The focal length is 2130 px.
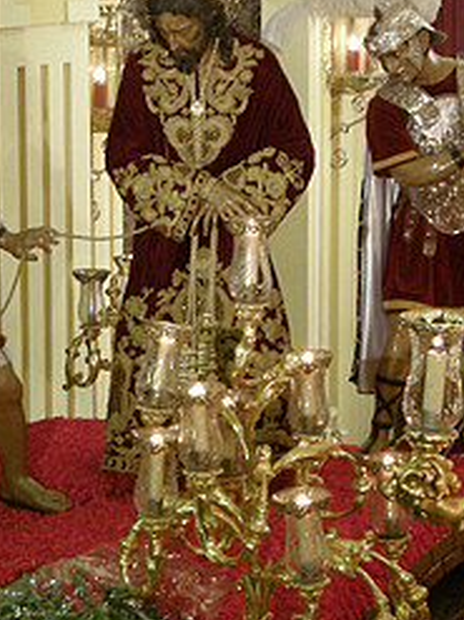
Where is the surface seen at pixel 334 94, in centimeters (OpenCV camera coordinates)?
(55, -116, 1147)

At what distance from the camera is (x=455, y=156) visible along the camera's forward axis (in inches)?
285

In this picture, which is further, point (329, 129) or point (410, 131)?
point (329, 129)

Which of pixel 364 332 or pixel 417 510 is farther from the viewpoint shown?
pixel 364 332

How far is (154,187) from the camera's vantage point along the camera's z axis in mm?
6904

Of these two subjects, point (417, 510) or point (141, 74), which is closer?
point (417, 510)

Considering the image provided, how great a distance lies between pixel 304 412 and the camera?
16.0ft

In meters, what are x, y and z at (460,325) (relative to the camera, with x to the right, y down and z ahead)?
(0.43, 0.03, 4.01)

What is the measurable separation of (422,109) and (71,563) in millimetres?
2161

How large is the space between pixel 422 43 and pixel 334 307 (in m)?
4.77

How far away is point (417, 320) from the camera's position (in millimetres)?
4005

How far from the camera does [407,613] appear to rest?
4574 millimetres

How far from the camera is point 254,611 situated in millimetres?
5010

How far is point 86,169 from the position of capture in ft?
28.0

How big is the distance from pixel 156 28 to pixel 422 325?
10.1 feet

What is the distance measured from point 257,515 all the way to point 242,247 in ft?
3.27

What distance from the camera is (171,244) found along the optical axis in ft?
23.0

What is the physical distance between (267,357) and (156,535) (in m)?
2.14

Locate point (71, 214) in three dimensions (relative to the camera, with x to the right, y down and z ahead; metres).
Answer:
(-0.64, -0.38, 8.49)

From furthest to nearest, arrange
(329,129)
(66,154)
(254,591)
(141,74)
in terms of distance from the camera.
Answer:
(329,129) → (66,154) → (141,74) → (254,591)

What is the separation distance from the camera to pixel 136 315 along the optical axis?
703cm

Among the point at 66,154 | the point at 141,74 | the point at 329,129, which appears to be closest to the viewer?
the point at 141,74

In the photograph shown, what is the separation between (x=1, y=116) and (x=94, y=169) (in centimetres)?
151
